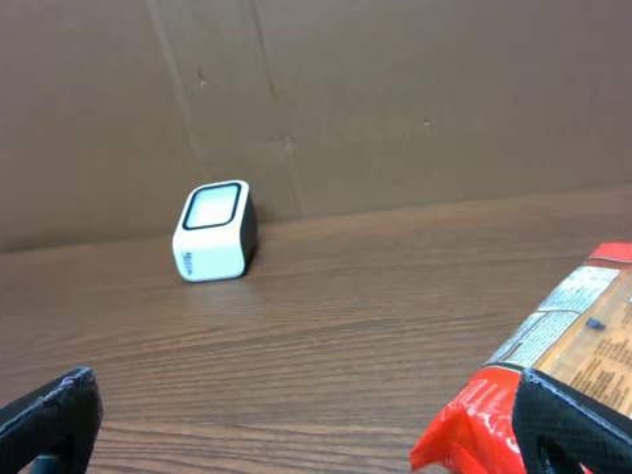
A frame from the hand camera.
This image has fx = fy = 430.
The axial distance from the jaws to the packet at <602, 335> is 143 millimeters.
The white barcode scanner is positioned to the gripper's left.
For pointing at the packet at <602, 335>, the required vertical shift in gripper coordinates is down.
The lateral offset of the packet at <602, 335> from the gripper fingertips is 184 millimeters to the right.
